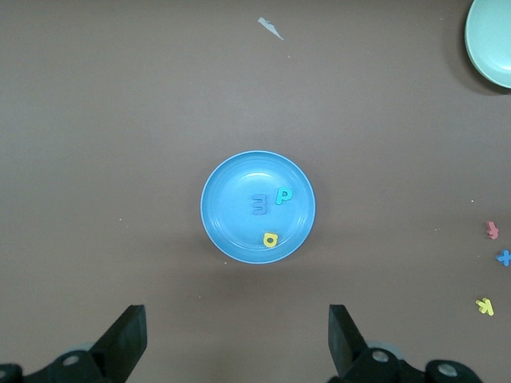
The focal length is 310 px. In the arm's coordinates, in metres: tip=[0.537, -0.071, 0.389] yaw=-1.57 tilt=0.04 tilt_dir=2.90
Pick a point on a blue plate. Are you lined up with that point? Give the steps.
Blue plate: at (258, 203)
Going straight down, the gripper lands at: (254, 203)
Error right in the picture ≈ 0.007 m
Error up in the picture ≈ -0.001 m
Picture right, in the arm's axes = (cos(yaw), sin(yaw)) = (cos(-1.57), sin(-1.57)) = (0.001, -1.000)
Picture up, in the arm's axes = (-sin(yaw), cos(yaw)) = (1.000, 0.001)
Move = error right * picture right + error up * picture up = 0.007 * (0.001, -1.000) + (-0.001) * (1.000, 0.001) = (-0.001, -0.007) m
New position = tip + move = (0.537, -0.071) + (-0.001, -0.007) = (0.536, -0.078) m
Distance to move = sqrt((-0.001)^2 + (-0.007)^2) = 0.007 m
Lined up (within 0.02 m)? 0.007 < 0.02, so yes
